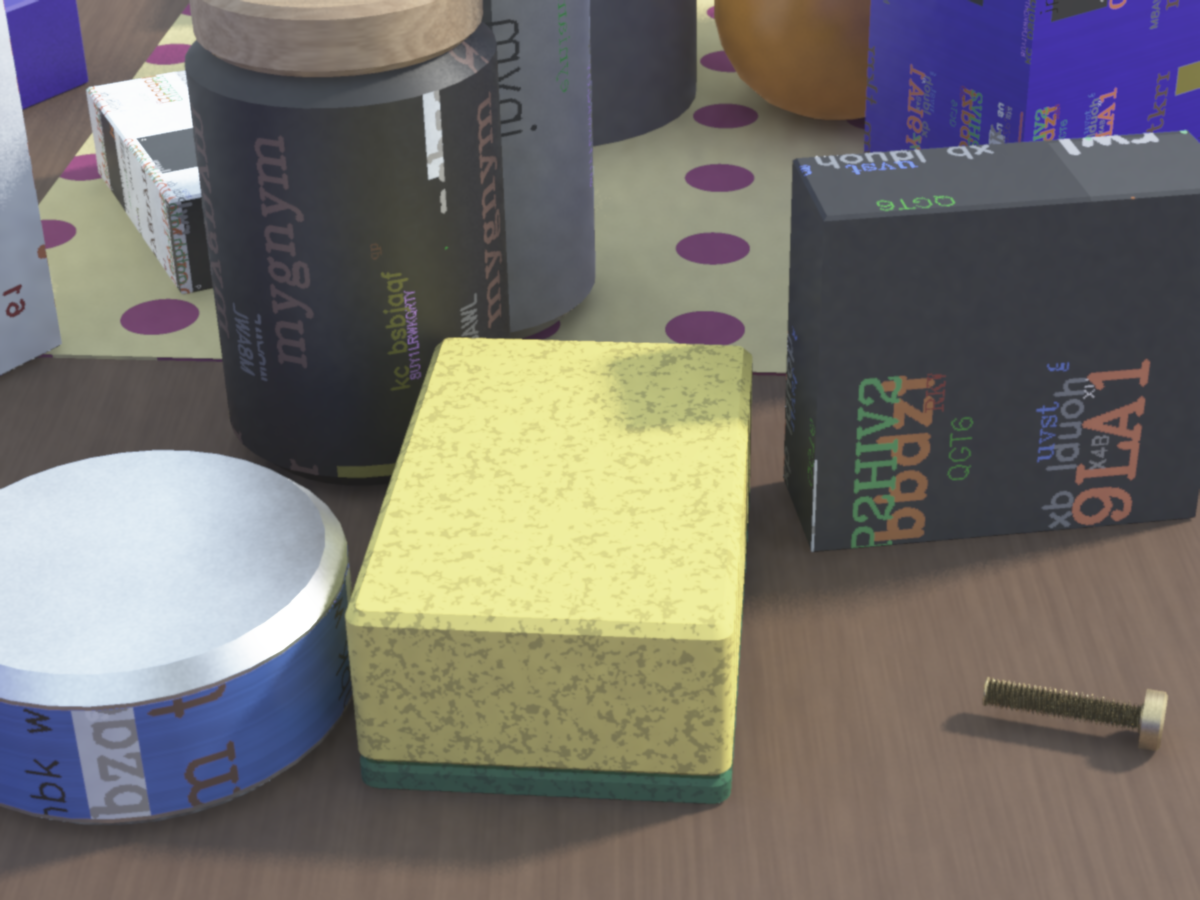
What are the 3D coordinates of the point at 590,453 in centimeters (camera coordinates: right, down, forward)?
(-0.2, 0.1, 42.8)

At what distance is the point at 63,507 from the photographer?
0.42m

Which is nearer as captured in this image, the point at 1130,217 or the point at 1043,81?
the point at 1130,217

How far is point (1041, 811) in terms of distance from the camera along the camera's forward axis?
393 millimetres

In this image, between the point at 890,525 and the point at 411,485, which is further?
the point at 890,525

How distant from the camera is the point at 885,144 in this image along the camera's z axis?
55.3 centimetres

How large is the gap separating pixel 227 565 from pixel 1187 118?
0.910 ft

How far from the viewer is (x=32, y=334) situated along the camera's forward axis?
0.55m

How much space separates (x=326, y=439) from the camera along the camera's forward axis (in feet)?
1.58

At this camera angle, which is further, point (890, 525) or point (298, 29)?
point (890, 525)

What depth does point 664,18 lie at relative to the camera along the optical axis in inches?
25.86

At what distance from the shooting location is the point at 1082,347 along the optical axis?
0.45m

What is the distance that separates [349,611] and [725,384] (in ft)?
0.35

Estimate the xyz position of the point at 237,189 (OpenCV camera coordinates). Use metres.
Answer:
(-0.078, -0.056, 0.456)

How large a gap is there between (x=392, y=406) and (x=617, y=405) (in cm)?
6.0

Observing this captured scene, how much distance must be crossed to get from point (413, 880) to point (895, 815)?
0.294 feet

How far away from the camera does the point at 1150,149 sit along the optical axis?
45.1 centimetres

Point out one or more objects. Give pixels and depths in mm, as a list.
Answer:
- can (164, 634): 387 mm
- sponge (560, 575): 391 mm
